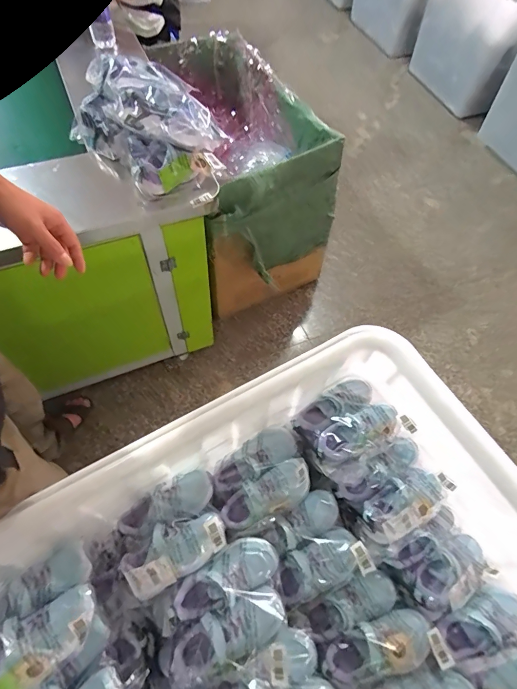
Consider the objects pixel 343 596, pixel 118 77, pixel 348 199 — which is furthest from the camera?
pixel 348 199

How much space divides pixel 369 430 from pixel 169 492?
408 millimetres

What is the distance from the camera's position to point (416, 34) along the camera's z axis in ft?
7.14

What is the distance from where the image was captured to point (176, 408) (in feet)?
4.38

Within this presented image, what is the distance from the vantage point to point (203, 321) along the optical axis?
124.5 cm

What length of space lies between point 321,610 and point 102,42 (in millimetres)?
1478

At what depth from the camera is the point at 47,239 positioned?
503mm

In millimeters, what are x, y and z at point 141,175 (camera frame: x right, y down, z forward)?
(-240, -347, 777)

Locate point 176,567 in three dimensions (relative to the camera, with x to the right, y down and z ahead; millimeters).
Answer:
(-136, 374, 633)

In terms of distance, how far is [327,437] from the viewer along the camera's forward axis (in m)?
0.75

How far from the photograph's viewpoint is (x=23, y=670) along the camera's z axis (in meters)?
0.54

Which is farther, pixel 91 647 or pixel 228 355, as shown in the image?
pixel 228 355

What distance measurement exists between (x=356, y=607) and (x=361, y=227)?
61.67 inches

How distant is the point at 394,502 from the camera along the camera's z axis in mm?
711

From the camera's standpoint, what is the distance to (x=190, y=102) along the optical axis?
76.2 cm

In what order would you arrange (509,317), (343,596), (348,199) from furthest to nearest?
(348,199) → (509,317) → (343,596)

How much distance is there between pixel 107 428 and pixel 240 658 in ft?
2.83

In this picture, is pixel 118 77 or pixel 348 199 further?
pixel 348 199

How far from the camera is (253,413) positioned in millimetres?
728

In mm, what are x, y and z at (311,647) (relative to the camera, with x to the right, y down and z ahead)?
(88, 506, 633)

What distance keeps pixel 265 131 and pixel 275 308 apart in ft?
2.13

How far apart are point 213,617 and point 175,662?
8.7 centimetres

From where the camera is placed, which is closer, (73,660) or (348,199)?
(73,660)
